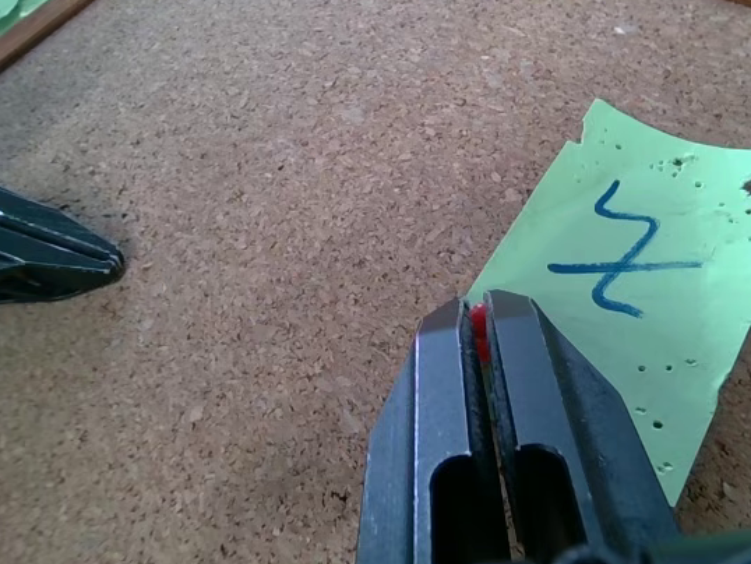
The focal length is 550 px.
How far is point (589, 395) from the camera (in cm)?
7.2
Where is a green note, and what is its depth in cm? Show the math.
Location: (648, 239)
Endpoints: (511, 226), (748, 328)
Apparent span = √((748 - 511)² + (328 - 226)²) = 258 px
Actual span ≈ 5.1 cm
Distance = focal length × actual span / apparent span = 550 × 5.1 / 258 = 10.9 cm
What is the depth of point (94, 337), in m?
0.14
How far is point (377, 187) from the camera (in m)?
0.14
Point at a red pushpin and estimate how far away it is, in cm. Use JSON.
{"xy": [478, 314], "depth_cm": 10.2}
